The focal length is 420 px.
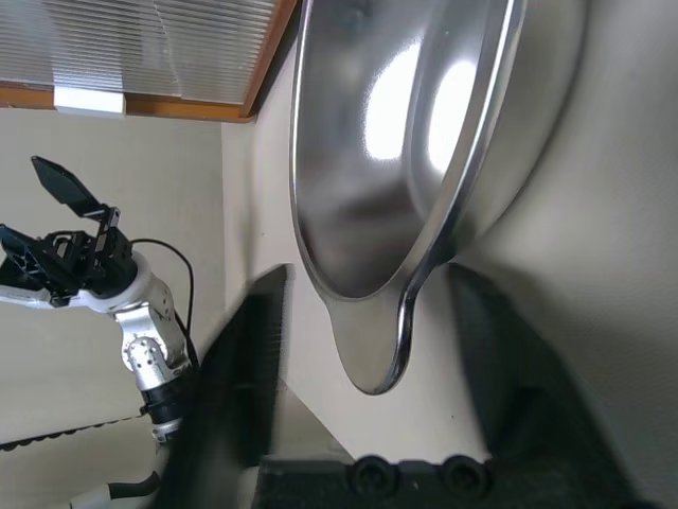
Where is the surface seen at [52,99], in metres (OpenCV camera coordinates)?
(-0.264, -0.145, 0.387)

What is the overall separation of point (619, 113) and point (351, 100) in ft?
0.376

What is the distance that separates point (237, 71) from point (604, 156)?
0.347 m

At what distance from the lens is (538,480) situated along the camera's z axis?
0.064 m

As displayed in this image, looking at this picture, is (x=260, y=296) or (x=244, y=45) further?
(x=244, y=45)

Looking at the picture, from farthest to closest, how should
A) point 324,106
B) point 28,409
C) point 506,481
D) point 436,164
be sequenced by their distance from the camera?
point 28,409 > point 324,106 > point 436,164 > point 506,481

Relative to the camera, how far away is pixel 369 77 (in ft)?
0.585

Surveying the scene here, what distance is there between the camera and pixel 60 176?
13.57 inches

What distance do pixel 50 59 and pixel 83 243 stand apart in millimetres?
154

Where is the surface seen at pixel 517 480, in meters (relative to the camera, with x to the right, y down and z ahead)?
(0.028, 0.035, 0.064)

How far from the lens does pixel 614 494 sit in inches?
2.45

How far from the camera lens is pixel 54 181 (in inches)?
13.65

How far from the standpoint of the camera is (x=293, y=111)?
19.2cm

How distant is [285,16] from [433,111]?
0.204 meters

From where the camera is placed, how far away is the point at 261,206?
1.473 ft

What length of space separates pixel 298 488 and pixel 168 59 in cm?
37.1

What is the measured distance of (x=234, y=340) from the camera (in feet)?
0.265

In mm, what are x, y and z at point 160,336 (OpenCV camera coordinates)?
(-176, 85, 424)

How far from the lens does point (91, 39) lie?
0.313 m

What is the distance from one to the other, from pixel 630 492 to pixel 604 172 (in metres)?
0.067

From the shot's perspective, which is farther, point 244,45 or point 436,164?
point 244,45

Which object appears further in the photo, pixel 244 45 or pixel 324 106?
pixel 244 45

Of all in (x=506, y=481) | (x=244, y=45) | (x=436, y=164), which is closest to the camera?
(x=506, y=481)
